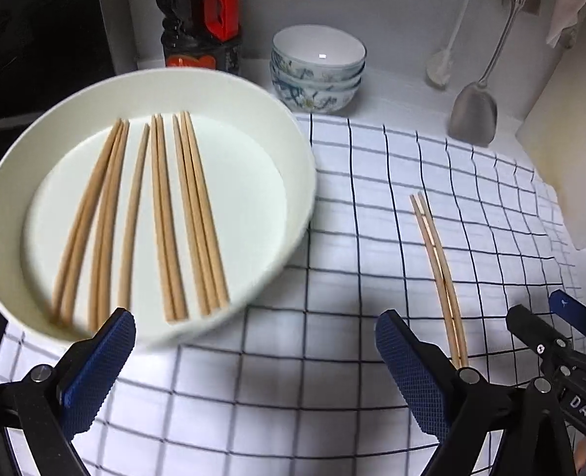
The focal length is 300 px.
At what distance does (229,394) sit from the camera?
0.194 metres

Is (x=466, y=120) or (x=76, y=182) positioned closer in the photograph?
(x=76, y=182)

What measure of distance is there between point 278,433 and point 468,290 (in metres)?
0.226

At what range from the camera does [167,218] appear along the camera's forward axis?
0.232m

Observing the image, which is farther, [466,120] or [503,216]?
[466,120]

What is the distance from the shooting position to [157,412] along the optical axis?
0.175m

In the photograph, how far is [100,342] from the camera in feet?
0.244

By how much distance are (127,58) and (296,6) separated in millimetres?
250

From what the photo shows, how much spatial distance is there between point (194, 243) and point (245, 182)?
0.078 m

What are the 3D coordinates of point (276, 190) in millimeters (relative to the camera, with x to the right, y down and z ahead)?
(-15, -42, 269)

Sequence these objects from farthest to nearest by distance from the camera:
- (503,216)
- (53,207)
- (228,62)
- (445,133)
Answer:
1. (445,133)
2. (503,216)
3. (228,62)
4. (53,207)

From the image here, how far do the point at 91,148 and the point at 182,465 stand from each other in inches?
12.49

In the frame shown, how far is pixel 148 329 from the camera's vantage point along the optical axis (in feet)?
0.613

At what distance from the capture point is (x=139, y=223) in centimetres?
23.0

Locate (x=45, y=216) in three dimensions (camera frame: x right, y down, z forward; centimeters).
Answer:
(-23.3, -1.9, 21.5)

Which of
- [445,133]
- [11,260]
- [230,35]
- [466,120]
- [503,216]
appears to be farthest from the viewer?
[445,133]

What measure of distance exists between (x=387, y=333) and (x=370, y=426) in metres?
0.147

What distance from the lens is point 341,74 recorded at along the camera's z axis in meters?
0.299

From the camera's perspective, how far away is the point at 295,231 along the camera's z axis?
0.192 m

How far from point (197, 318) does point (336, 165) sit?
0.220 m

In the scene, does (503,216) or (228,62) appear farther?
(503,216)

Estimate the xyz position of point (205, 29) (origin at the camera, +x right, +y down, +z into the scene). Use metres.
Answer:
(-0.089, -0.229, 0.261)

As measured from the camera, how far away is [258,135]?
0.288 meters
